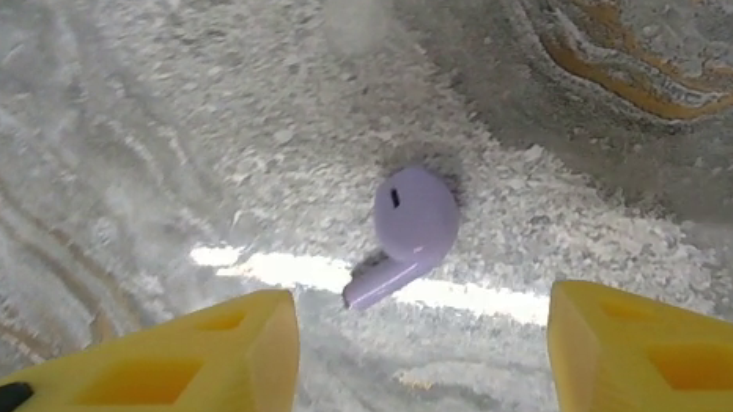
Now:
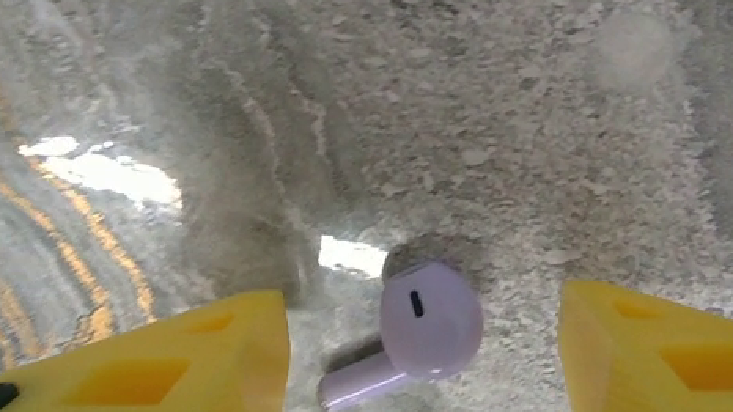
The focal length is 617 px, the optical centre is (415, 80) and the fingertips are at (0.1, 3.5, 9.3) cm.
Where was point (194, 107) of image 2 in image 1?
[99, 153]
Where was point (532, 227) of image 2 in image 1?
[350, 180]
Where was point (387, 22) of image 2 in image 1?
[185, 57]
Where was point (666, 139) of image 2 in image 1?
[416, 79]
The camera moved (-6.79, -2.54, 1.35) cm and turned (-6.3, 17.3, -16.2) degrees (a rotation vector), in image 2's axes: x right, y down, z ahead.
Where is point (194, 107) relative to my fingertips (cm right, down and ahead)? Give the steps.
Match in image 1: (99, 153)
Lens distortion: small
Without the rotation = (99, 153) rotated by (6.3, -17.3, 16.2) degrees = (-188, -50)
Parallax in x = -188 − 194 = -382 px
Pixels from centre = -188 − 415 = -603 px
Depth = (focal length × move right − pixels from centre × move ahead) / parallax = (617 × (-6.79) − (-603) × 1.35) / (-382) = (-4189.43 − (-814.05)) / (-382) = -3375.38 / (-382) = 8.8 cm
Right of the camera = (x − centre x) × depth / focal length = (194 − 415) × 8.8 / 617 = -3.2 cm
Down from the camera = (y − centre y) × depth / focal length = (107 − 80) × 8.8 / 617 = 0.4 cm
Offset = (right, down, depth) − fingertips = (-3.2, 0.4, 8.8) − (0.1, 3.5, 9.3) = (-3.3, -3.1, -0.5) cm
If I closed now, would that point be between the fingertips? no
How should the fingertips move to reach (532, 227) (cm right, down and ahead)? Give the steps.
Match in image 1: (350, 180)
Lens distortion: small
Without the rotation = (350, 180) rotated by (6.3, -17.3, 16.2) degrees = (135, 66)
Parallax in x = 135 − 532 = -397 px
Pixels from centre = 135 − 415 = -280 px
Depth = (focal length × move right − pixels from centre × move ahead) / parallax = (617 × (-6.79) − (-280) × 1.35) / (-397) = (-4189.43 − (-378)) / (-397) = -3811.43 / (-397) = 9.6 cm
Right of the camera = (x − centre x) × depth / focal length = (532 − 415) × 9.6 / 617 = 1.8 cm
Down from the camera = (y − centre y) × depth / focal length = (227 − 80) × 9.6 / 617 = 2.3 cm
Offset = (right, down, depth) − fingertips = (1.8, 2.3, 9.6) − (0.1, 3.5, 9.3) = (1.7, -1.2, 0.3) cm
If I closed now, would that point be between the fingertips? maybe
